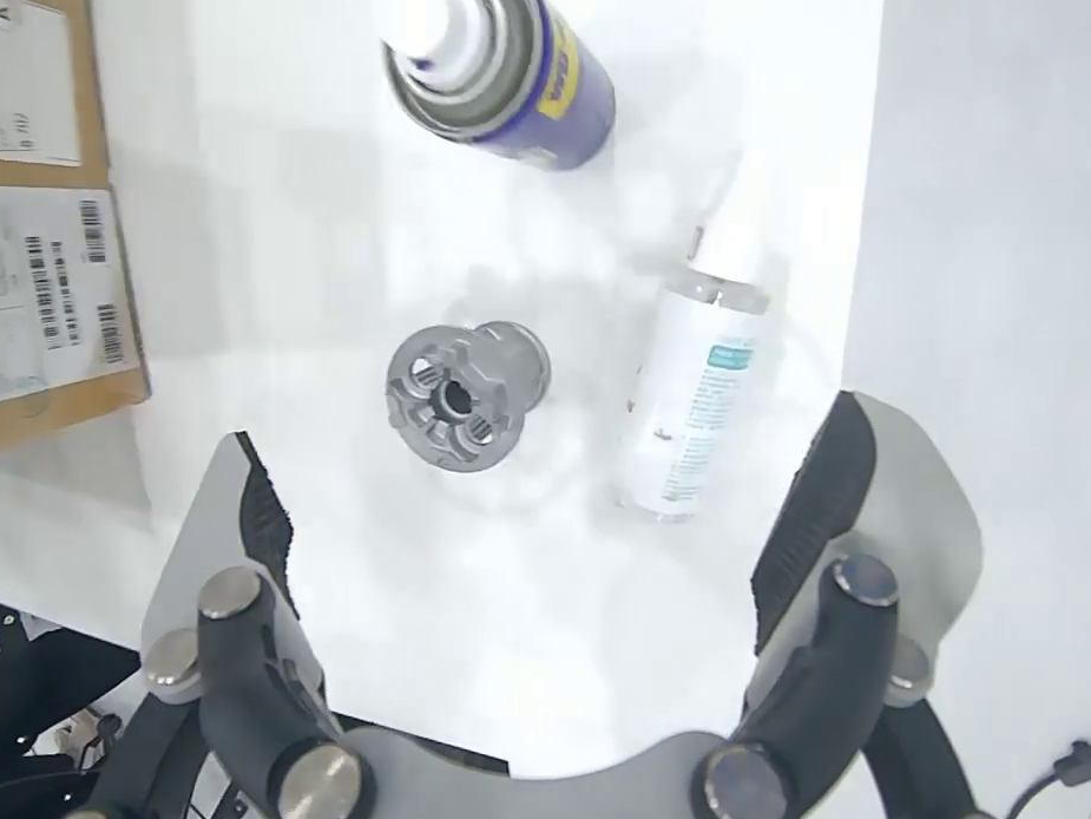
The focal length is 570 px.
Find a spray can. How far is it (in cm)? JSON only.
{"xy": [479, 58], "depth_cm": 13.5}
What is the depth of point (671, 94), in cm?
21.6
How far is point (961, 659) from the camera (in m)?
0.777
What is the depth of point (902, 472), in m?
0.084
